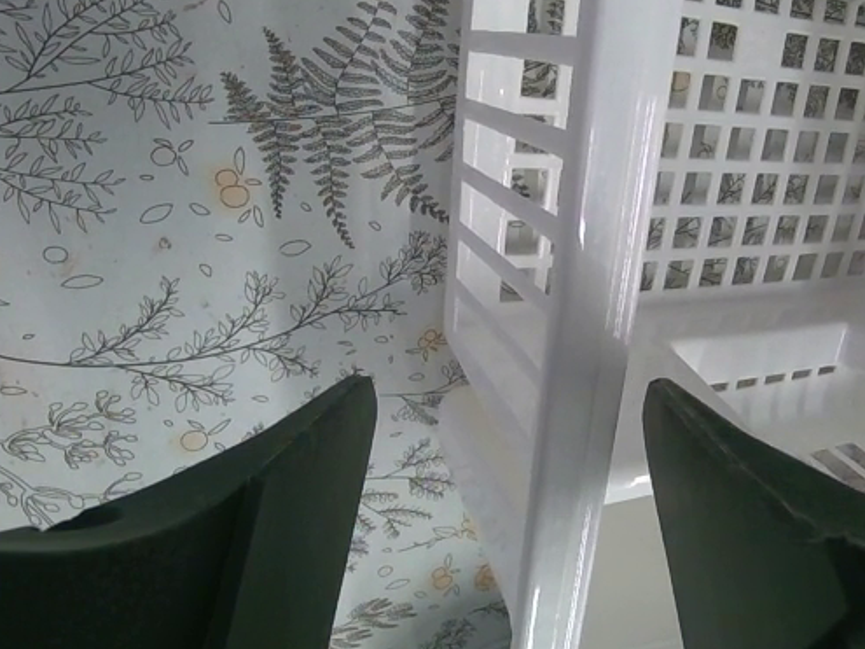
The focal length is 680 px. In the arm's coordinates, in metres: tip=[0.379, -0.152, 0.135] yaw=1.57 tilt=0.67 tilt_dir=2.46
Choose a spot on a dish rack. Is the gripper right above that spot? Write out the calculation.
Dish rack: pixel (769, 195)
Spot straight below the gripper: (505, 388)
Error right in the image ≈ 0.188 m
Error up in the image ≈ 0.005 m
Image right, in the arm's axes = (cos(yaw), sin(yaw)) = (cos(1.57), sin(1.57)) = (0.001, 1.000)
Image up, in the arm's axes = (-sin(yaw), cos(yaw)) = (-1.000, 0.001)
Move = error right × image right + error up × image up = 0.188 × (0.001, 1.000) + 0.005 × (-1.000, 0.001) = (-0.005, 0.188) m
Target = tip + move = (0.379, -0.152) + (-0.005, 0.188) = (0.374, 0.036) m
Length of the move = √((-0.005)² + 0.188²) = 0.188 m
Lined up (within 0.02 m)? 0.188 ≥ 0.02, so no
